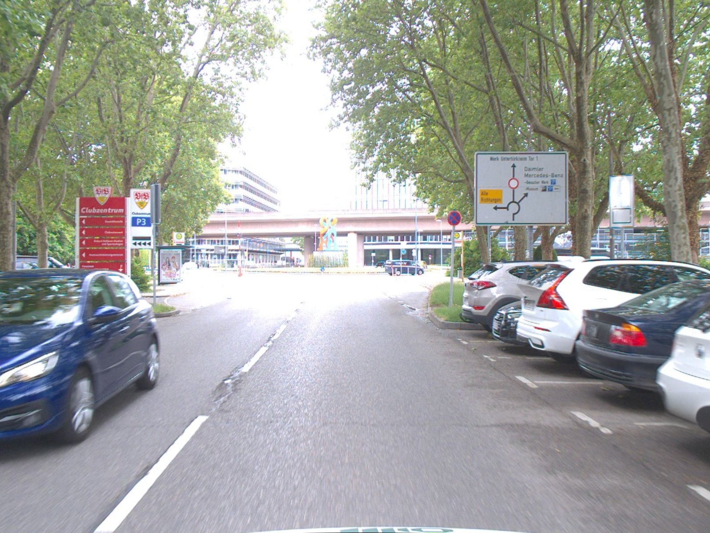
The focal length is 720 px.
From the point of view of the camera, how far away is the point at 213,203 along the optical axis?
74.0 meters

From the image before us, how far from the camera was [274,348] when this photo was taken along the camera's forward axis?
13.1 m

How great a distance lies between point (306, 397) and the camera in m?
8.38

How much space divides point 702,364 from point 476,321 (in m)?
9.28

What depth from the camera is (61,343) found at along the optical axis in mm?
6365

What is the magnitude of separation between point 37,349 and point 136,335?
187 centimetres

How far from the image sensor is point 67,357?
637cm

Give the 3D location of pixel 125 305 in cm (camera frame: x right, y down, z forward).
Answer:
(-241, 39, 753)

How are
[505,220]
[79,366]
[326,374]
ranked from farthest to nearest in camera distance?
[505,220] > [326,374] > [79,366]

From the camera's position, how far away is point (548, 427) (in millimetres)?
6872

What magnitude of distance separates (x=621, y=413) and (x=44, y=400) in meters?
5.67

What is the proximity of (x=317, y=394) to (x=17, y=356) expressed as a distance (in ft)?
11.3

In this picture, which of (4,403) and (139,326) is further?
(139,326)

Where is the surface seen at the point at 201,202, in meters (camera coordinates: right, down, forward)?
(-13.99, -5.58, 65.54)

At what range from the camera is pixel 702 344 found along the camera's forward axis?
231 inches

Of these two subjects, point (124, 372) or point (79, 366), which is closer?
point (79, 366)

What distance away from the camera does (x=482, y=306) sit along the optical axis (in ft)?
49.5

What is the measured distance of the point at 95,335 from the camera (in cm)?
687

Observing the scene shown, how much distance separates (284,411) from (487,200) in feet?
43.2

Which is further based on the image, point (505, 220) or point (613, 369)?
point (505, 220)

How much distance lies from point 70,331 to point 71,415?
76 cm

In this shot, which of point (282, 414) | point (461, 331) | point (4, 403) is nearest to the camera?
point (4, 403)

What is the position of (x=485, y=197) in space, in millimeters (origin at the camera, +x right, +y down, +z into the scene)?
(3559, -1780, 19481)
